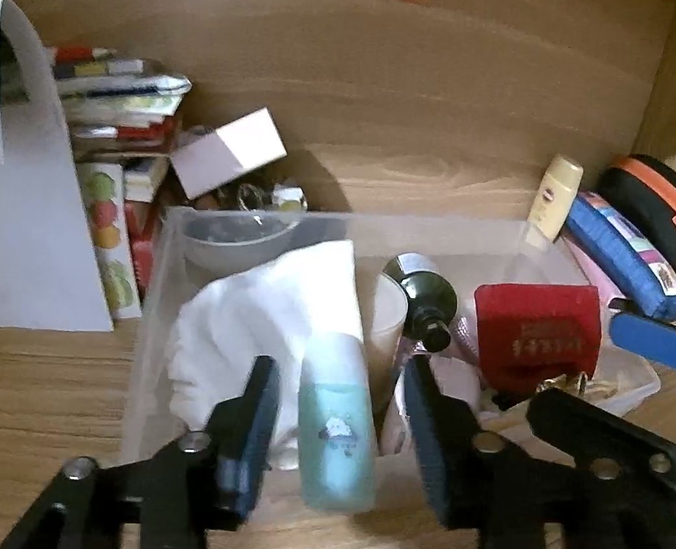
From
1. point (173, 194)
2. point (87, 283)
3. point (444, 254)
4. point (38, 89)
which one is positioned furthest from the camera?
point (444, 254)

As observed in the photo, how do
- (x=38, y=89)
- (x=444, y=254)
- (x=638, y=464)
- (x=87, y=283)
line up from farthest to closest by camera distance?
1. (x=444, y=254)
2. (x=87, y=283)
3. (x=38, y=89)
4. (x=638, y=464)

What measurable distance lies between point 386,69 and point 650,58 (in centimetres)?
33.8

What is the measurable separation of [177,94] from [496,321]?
8.30 inches

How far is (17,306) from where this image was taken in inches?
8.09

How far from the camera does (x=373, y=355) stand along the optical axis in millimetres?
170

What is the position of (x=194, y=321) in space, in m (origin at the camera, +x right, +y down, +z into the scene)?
(-0.061, 0.020, 0.161)

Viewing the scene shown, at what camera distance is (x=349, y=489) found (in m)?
0.102

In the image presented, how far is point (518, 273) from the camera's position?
290mm

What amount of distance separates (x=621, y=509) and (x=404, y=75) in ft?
1.061

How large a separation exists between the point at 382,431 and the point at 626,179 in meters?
0.380

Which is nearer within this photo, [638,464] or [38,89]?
[638,464]

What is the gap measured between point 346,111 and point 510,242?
0.168 m

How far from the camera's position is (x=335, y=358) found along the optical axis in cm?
14.2

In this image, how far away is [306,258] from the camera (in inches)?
6.66

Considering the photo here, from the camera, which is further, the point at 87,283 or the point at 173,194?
the point at 173,194

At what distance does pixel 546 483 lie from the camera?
6.6 cm

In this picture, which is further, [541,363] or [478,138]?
[478,138]

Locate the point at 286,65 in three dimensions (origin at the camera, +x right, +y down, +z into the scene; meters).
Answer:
(-0.040, -0.160, 0.274)

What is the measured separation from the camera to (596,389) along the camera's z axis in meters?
0.168

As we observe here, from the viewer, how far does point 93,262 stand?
203mm

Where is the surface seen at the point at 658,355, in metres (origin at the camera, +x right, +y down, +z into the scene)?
(0.144, 0.037, 0.133)

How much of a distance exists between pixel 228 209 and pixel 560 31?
0.342 metres
